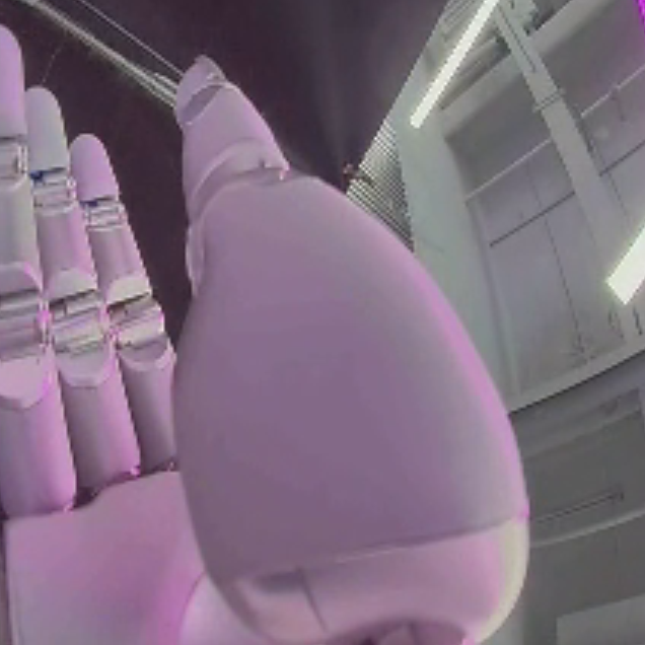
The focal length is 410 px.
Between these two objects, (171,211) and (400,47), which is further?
(400,47)

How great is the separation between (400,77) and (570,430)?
5.236 ft

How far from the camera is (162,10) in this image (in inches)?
35.54

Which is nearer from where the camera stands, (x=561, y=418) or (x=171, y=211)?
(x=171, y=211)

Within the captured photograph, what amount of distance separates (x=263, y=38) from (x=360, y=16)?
325 millimetres

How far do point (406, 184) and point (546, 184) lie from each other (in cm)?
112.4

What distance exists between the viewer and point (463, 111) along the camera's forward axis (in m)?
2.938

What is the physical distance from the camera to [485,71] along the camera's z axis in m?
2.902

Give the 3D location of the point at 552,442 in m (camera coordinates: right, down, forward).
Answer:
(1.176, 0.515, 1.979)

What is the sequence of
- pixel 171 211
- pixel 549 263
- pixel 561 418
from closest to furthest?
pixel 171 211
pixel 561 418
pixel 549 263

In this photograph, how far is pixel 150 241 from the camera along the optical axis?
82.2cm

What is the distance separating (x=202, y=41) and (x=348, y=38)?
0.466 meters

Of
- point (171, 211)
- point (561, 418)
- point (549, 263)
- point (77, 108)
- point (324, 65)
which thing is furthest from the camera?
point (549, 263)

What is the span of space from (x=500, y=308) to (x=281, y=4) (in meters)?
2.043

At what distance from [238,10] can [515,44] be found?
217.6cm

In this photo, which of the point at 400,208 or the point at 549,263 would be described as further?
the point at 549,263

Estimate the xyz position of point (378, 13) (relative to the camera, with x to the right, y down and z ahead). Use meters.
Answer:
(0.215, -0.766, 1.156)

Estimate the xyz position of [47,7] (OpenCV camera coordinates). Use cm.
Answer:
(-63.5, -59.1, 68.9)

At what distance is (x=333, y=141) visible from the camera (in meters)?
1.357

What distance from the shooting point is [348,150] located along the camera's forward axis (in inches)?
55.24

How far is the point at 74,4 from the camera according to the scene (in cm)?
77.5

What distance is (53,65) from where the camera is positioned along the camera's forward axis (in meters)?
0.670

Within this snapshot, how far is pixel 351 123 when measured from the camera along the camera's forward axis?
1.345 m
